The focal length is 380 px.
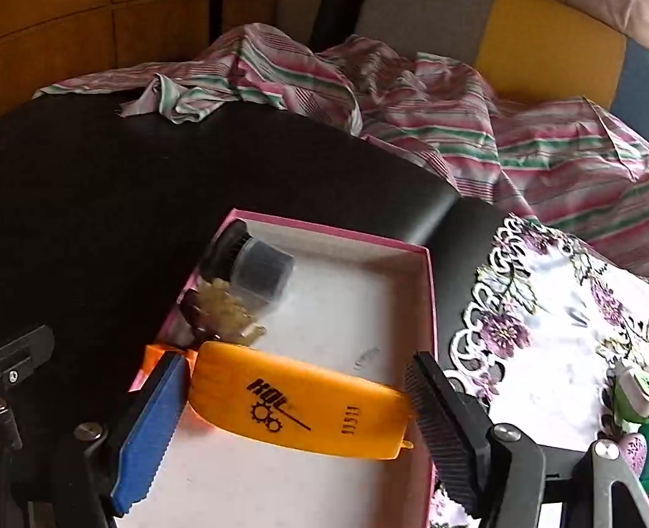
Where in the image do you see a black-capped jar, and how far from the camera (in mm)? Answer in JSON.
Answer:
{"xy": [253, 267], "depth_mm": 285}

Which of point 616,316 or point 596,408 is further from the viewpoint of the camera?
point 616,316

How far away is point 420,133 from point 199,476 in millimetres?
638

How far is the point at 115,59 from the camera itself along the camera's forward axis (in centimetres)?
85.3

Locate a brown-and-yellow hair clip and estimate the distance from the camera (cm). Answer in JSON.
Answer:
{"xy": [225, 313], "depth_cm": 23.8}

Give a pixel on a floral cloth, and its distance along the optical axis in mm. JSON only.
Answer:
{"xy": [580, 346], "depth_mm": 329}

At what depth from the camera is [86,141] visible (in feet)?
1.59

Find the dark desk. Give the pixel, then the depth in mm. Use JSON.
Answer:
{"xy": [90, 193], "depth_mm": 394}

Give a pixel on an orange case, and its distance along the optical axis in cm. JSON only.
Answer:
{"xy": [299, 414], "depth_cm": 10.1}

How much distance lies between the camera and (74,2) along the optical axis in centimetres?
63.2

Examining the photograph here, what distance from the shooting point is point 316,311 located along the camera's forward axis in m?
0.31

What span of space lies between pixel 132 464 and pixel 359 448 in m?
0.06

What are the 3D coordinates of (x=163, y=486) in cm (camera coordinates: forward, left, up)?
(19.1, 9.8, -14.1)

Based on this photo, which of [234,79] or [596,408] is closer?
[596,408]

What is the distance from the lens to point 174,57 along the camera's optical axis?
40.71 inches

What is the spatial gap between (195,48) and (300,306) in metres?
1.17

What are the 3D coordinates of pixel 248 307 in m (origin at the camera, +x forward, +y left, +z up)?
(0.304, 0.062, -0.036)

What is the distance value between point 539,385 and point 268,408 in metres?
0.29

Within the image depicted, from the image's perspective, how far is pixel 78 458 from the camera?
0.06m

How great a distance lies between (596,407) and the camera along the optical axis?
10.97 inches

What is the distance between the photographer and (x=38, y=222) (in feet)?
1.14

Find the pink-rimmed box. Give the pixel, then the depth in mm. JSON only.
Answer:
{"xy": [430, 316], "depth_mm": 289}

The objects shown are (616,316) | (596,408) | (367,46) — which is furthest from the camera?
(367,46)
